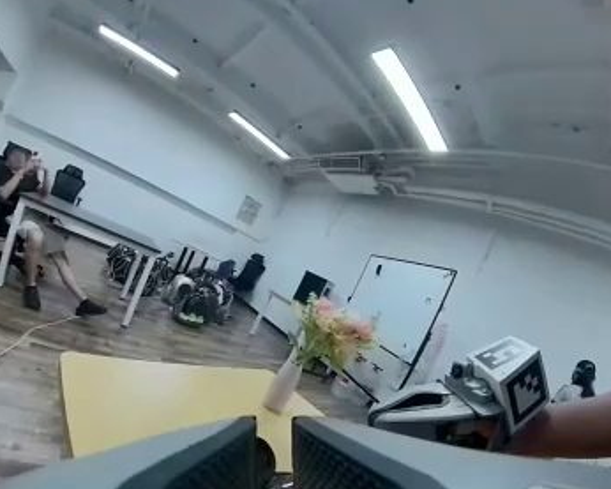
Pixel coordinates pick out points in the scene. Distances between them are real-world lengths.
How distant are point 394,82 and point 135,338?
10.251 ft

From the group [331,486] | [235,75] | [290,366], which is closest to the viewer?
[331,486]

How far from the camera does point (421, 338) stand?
2160mm

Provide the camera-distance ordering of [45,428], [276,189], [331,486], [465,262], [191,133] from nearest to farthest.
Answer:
[331,486]
[45,428]
[465,262]
[191,133]
[276,189]

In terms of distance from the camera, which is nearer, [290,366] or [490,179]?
[290,366]

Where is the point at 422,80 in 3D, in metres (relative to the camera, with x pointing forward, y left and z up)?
(2.881, -1.389, 1.946)

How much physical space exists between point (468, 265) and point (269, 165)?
4.559 m

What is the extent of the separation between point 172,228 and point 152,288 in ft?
6.613

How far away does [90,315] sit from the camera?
1824mm

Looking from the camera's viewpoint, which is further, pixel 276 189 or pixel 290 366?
pixel 276 189

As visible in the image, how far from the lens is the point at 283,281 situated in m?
5.199

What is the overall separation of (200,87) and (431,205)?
4.378 m

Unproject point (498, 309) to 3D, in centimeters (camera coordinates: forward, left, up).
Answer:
(273.2, -226.6, -68.0)

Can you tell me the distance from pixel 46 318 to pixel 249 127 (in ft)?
12.451

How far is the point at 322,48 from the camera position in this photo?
283.4 cm

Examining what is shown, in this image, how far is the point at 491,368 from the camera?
23.3 cm

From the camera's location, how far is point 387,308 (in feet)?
8.866

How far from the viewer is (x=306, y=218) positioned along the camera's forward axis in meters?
5.616

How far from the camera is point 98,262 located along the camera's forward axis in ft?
10.776

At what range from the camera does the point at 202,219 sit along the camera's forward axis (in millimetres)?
5249

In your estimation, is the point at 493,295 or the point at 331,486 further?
the point at 493,295

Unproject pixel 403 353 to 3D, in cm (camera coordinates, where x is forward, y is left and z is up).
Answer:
(221.3, -90.0, -95.5)

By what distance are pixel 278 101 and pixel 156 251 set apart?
135.61 inches
